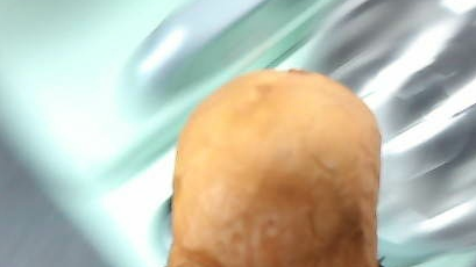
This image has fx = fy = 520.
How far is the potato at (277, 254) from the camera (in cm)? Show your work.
True size: about 4.4 cm
Opposite edges: (170, 253), (376, 256)
Size in pixels = sqrt((376 - 170)^2 + (256 - 253)^2) = 206 px
Distance from the camera = focal length * true size / size in pixels = 520 * 4.4 / 206 = 11.1 cm
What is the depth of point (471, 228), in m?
0.25
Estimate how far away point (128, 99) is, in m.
0.28
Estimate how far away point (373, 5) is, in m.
0.28
